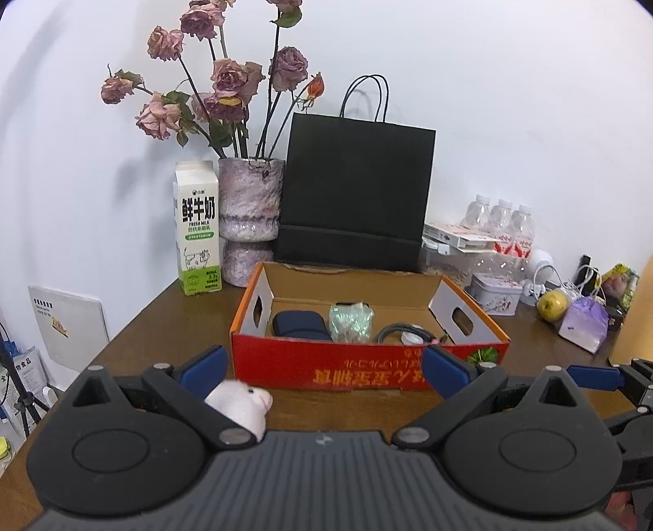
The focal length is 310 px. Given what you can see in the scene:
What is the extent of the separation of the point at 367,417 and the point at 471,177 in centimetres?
54.7

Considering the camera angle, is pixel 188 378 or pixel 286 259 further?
pixel 286 259

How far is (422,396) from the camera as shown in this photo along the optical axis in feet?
1.07

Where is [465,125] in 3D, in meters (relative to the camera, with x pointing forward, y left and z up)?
(0.555, -0.306, 0.320)

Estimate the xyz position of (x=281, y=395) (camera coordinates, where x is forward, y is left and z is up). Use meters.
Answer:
(0.313, 0.047, -0.134)

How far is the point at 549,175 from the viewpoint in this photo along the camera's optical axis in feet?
1.89

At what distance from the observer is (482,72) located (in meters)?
0.51

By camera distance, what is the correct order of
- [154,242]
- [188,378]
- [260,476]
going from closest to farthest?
[260,476]
[188,378]
[154,242]

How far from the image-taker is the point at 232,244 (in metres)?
0.55

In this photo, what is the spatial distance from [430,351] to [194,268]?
469 mm

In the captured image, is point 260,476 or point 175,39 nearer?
point 260,476

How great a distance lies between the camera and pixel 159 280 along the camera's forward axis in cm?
69.5

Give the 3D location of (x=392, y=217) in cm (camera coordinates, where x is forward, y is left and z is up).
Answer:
(51.9, -11.9, 9.6)

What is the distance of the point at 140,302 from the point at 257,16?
2.518 feet

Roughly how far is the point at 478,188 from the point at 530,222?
0.16 metres

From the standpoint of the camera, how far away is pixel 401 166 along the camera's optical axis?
1.601 feet

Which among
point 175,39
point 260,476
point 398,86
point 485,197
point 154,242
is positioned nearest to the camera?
point 260,476

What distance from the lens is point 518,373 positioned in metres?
0.37

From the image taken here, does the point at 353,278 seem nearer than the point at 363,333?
No

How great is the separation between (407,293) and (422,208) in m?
0.15

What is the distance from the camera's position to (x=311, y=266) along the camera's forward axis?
1.701 ft

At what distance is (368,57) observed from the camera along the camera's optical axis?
0.51 meters

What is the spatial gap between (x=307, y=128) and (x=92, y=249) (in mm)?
669
